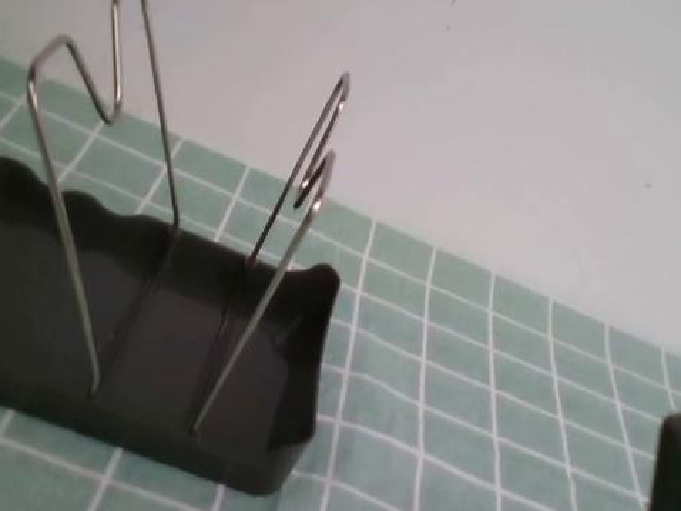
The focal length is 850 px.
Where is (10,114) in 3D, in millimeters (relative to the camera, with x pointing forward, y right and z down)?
(526, -199, -85)

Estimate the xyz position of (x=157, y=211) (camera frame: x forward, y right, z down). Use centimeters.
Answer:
(51.7, -11.0, -2.7)

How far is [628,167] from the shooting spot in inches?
22.14

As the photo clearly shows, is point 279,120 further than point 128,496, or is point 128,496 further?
point 279,120

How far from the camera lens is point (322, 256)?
21.71 inches

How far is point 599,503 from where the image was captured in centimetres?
48.6

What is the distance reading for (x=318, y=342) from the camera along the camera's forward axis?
46.1 centimetres

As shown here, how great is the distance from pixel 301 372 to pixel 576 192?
9.49 inches

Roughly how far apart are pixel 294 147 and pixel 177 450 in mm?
262

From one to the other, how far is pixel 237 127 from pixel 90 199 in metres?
0.14

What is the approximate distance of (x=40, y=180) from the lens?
18.53 inches

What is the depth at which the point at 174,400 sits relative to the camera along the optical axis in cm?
41.9

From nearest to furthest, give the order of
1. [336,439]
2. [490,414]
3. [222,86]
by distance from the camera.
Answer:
[336,439]
[490,414]
[222,86]

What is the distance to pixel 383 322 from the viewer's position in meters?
0.53

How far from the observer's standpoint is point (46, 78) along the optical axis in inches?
22.40

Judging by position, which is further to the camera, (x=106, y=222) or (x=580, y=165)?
(x=580, y=165)

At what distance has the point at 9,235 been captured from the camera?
1.491ft

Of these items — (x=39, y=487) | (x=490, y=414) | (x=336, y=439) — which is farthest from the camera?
(x=490, y=414)

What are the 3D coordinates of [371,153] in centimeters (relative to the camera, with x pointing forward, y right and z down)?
(58.0, 2.1, -7.0)

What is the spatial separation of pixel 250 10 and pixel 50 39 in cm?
13.5

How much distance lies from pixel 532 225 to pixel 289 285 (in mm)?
200

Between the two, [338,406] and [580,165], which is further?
[580,165]

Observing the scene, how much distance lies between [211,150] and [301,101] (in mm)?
73
